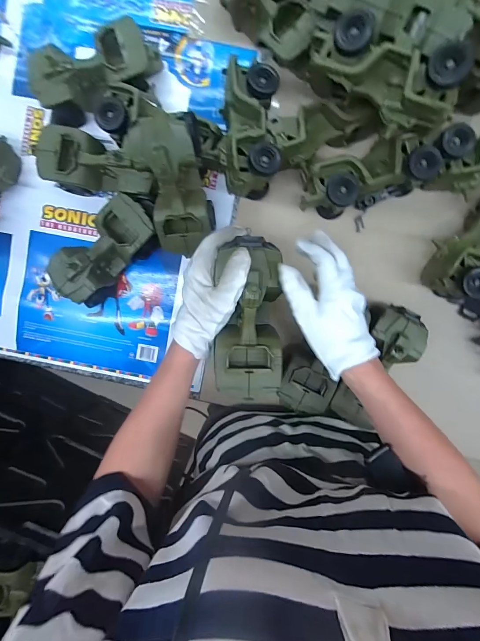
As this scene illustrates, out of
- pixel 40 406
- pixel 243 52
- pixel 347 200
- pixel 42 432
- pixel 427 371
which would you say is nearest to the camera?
pixel 347 200

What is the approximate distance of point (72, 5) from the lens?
1.654 ft

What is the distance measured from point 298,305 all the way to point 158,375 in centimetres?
18.0

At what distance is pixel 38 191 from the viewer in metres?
0.525

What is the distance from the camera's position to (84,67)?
458mm

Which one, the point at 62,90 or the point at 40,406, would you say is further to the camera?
the point at 40,406

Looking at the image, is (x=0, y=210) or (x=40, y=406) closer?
(x=0, y=210)

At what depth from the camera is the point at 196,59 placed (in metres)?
0.504

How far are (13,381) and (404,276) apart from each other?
3.968ft

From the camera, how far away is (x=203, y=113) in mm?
512

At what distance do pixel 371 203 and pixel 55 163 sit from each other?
471 mm

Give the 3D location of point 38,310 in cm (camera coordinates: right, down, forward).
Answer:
(-33.8, -1.7, 53.8)

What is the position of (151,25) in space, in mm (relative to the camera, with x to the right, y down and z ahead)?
(-140, -463, 503)

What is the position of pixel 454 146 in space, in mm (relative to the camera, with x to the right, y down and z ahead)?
(290, -236, 432)

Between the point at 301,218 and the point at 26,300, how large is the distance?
47.9cm

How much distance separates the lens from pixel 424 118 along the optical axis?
1.239 feet

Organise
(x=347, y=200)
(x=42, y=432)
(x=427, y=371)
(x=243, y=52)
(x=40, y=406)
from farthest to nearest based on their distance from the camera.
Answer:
(x=40, y=406)
(x=42, y=432)
(x=427, y=371)
(x=243, y=52)
(x=347, y=200)

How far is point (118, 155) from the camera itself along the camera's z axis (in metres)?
0.439

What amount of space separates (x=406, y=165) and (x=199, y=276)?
0.319m

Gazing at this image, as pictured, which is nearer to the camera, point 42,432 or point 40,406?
point 42,432

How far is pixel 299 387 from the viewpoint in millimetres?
471

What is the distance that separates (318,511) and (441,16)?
1.686 feet

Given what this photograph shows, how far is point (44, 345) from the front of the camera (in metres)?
0.550
